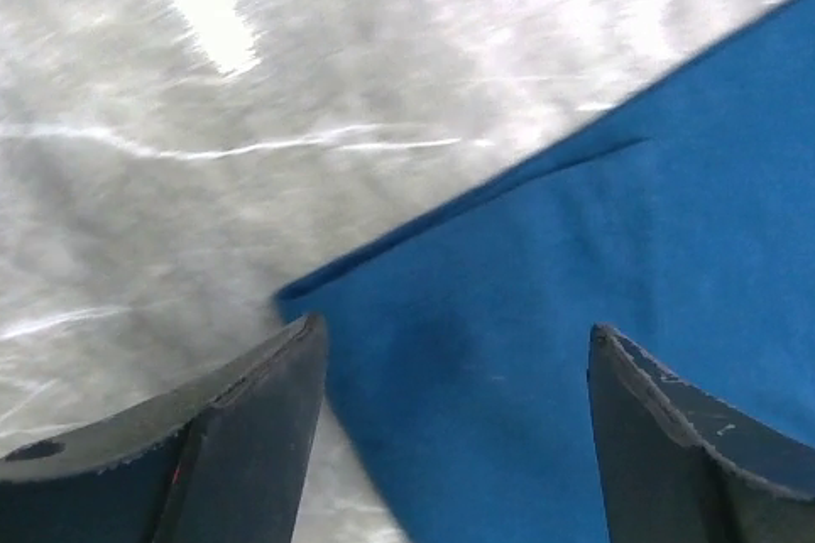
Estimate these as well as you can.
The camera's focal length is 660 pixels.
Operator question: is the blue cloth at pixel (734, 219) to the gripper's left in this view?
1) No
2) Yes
1
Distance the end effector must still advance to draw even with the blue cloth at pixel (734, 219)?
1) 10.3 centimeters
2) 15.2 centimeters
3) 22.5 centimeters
1
